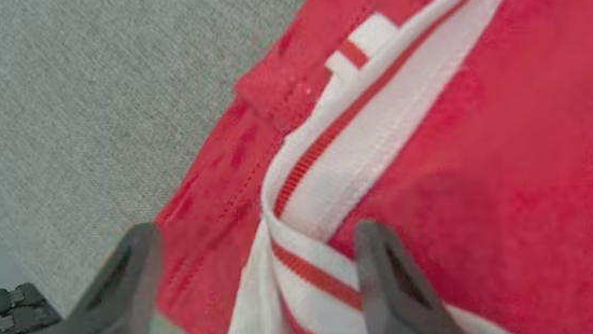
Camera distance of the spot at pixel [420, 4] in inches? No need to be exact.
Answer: About 5 inches
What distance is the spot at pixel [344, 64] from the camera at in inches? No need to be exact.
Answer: About 5 inches
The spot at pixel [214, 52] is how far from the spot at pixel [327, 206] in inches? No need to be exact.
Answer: About 3 inches
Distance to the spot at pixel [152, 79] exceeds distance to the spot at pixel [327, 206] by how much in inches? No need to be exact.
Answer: About 2 inches
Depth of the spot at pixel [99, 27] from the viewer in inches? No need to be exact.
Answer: About 7 inches
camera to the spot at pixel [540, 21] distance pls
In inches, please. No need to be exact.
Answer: About 5 inches
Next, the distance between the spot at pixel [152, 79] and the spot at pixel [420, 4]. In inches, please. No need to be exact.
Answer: About 3 inches
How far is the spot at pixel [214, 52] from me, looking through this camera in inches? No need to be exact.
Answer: About 6 inches
